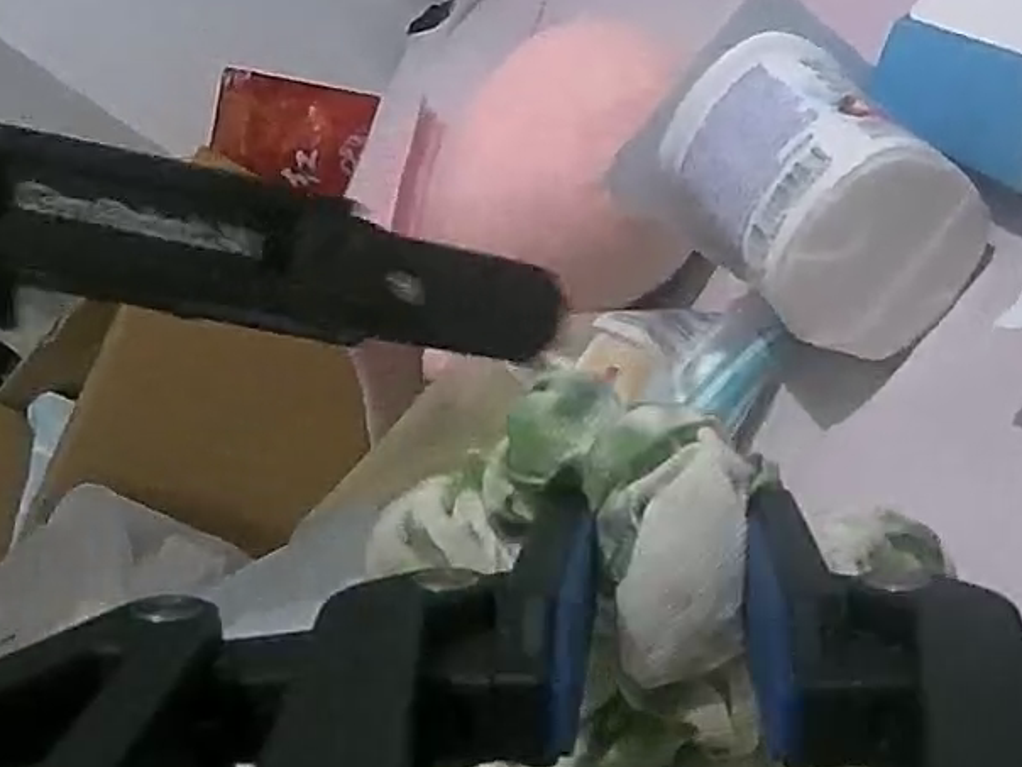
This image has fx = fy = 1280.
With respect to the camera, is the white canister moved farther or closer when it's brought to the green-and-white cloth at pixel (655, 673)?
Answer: Closer
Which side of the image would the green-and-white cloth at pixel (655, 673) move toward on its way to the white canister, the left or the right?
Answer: Right
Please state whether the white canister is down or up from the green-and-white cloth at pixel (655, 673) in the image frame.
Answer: Up
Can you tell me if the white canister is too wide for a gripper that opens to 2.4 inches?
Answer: Nope
